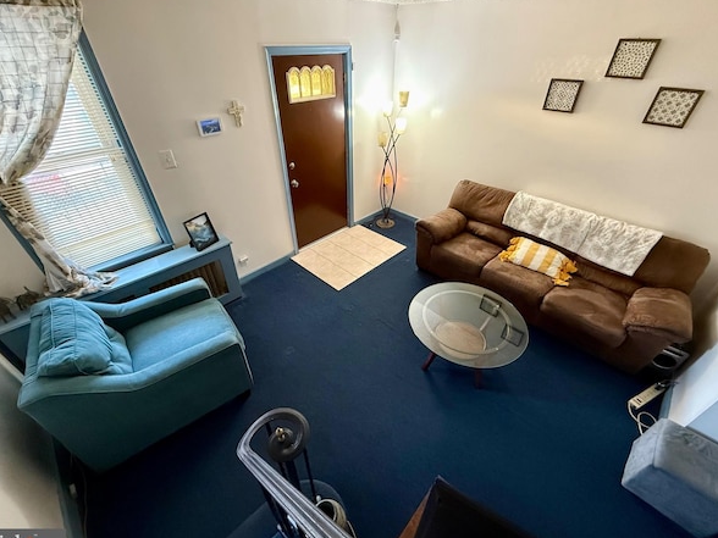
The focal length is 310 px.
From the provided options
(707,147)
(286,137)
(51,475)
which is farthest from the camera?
(286,137)

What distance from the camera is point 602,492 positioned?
1.71 m

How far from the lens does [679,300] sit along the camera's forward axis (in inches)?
85.6

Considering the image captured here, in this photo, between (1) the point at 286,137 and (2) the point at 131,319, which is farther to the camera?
(1) the point at 286,137

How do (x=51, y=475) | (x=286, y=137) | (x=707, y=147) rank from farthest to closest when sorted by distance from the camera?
(x=286, y=137), (x=707, y=147), (x=51, y=475)

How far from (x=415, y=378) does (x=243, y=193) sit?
219 centimetres

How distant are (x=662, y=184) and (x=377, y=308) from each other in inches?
95.1

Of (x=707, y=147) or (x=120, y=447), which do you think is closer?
(x=120, y=447)

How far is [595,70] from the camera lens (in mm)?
2381

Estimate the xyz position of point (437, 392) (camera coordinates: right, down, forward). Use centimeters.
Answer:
(56, 87, 221)

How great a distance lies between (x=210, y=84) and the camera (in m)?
2.38

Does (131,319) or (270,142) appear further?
(270,142)

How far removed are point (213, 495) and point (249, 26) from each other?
3.18 m

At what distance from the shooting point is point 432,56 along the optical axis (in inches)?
127

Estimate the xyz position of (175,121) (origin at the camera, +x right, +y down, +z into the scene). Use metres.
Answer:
(-1.35, -1.09, 2.32)

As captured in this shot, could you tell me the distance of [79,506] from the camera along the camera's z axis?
169 centimetres

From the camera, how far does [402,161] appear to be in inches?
160

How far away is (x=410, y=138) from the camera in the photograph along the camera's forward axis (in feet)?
12.6

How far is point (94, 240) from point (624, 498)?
3735 mm

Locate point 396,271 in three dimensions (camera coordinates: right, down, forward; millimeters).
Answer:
(402, 25, 3352)

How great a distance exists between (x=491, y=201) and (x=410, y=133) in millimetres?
1370

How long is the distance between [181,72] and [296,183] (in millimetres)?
1306

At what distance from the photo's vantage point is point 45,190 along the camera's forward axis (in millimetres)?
2024
